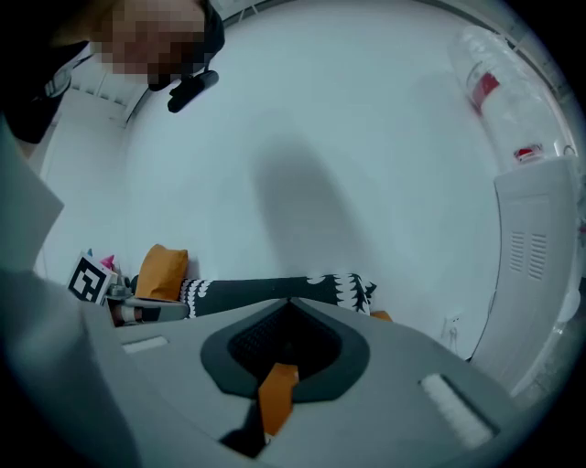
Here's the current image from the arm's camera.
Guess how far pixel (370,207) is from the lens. approx. 0.302 metres
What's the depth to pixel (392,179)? approx. 0.281 metres
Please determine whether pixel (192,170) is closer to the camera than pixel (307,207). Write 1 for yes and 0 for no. 0
